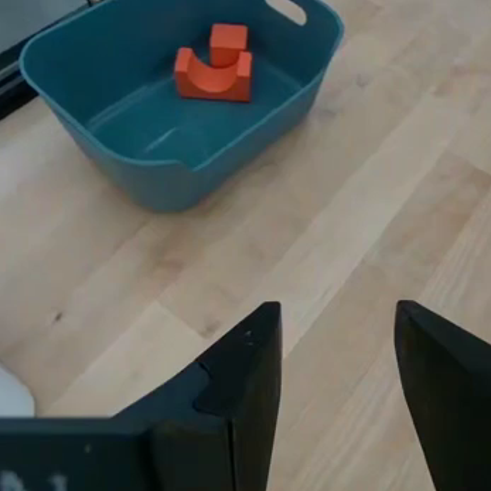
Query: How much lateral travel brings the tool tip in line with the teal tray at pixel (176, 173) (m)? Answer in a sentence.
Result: Compared with the fingertips, the teal tray at pixel (176, 173) sits off to the side by 0.083 m to the left.
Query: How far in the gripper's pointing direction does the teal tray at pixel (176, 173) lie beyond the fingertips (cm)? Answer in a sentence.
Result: To be level with the teal tray at pixel (176, 173), the gripper must still advance 18.5 cm.
